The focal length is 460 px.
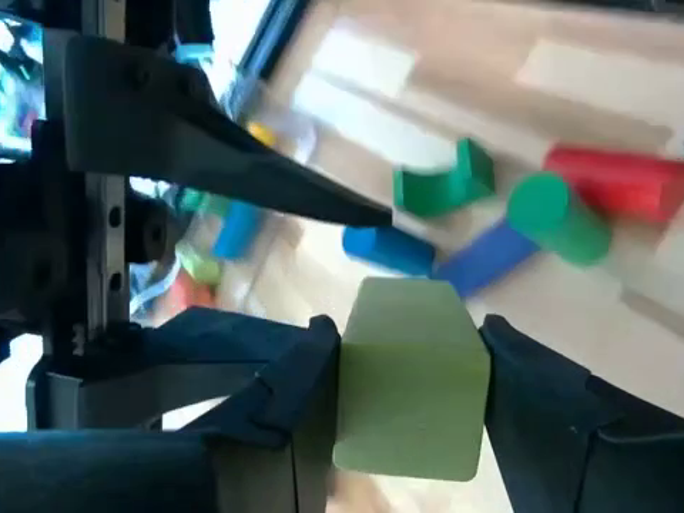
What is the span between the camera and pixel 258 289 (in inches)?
17.89

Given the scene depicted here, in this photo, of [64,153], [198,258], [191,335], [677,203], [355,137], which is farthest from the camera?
[198,258]

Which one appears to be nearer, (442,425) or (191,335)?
(442,425)

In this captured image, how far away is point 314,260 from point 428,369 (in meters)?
0.319

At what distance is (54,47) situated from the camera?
11.9 cm

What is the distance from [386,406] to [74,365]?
0.305 ft

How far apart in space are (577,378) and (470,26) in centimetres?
33.8

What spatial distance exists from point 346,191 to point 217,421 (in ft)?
0.251

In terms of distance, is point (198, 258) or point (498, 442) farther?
point (198, 258)

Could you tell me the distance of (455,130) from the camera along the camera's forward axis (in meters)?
0.326

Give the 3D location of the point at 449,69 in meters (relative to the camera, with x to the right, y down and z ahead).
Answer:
(0.082, -0.142, 0.348)

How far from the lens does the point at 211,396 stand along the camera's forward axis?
0.134 meters

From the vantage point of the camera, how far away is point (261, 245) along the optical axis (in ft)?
1.547

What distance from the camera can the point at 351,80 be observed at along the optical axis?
17.21 inches

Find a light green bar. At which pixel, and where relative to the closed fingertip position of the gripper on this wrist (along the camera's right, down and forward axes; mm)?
[411,374], offset (-2, 2, -21)

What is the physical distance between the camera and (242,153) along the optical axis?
0.118 metres

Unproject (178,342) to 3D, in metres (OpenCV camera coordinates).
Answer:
(-0.050, 0.027, 0.144)

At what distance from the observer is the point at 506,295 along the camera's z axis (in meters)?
0.264
